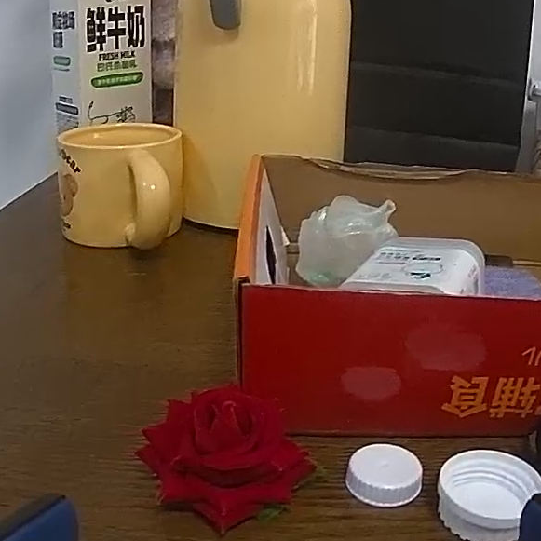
The gripper's maximum opening is 14 mm. Is the white cap at x=385, y=477 too wide to go between the fingers?
a: No b: Yes
Answer: b: Yes
Pick farther or closer: relative to the camera, which way must the box at x=348, y=358 move to reach the mug?
a: farther b: closer
Answer: a: farther
quick depth q: does the mug need to go farther from the cam or closer to the cam to get to the white cap at x=385, y=477?
a: closer b: farther
Answer: a: closer
Should the mug go down or up in the frame in order to reach the white cap at x=385, y=477?
a: up b: down
Answer: b: down
